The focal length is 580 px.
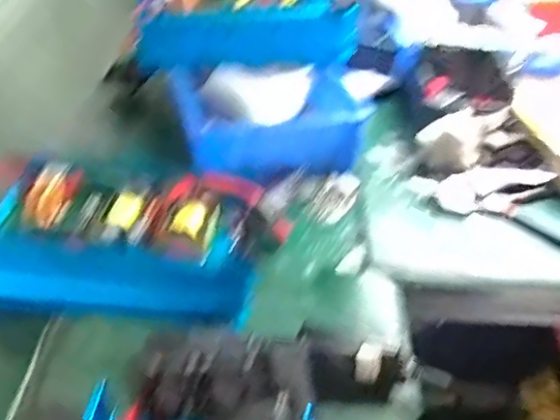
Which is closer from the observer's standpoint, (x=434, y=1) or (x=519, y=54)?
(x=519, y=54)

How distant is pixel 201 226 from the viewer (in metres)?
0.540

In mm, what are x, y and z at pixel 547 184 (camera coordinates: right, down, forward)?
(308, -29, 672)

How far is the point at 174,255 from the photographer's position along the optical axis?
51.7 centimetres

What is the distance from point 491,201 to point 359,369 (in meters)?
0.301

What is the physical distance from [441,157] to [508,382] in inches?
24.36

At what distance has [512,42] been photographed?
84.9cm

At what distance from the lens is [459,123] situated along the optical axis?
69.3 centimetres

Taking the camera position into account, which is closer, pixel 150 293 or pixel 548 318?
pixel 150 293

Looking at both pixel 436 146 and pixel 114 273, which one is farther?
pixel 436 146

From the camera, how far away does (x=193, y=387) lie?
37.2 centimetres

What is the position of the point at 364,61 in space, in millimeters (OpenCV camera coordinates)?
(121, -211, 829)

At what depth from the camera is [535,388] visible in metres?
1.094

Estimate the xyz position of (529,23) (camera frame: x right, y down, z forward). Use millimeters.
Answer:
(352, -264, 824)

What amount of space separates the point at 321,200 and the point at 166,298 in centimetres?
23.3

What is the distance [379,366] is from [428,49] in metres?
0.498

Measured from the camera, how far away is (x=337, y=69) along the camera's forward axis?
75.0cm

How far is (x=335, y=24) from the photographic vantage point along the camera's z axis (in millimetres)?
731

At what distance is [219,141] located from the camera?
673 millimetres

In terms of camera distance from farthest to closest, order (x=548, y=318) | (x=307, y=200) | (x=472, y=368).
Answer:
(x=472, y=368), (x=307, y=200), (x=548, y=318)

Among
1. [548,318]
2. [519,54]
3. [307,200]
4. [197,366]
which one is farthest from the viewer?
[519,54]

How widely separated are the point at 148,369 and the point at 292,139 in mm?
343

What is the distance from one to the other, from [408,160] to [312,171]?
0.417 feet
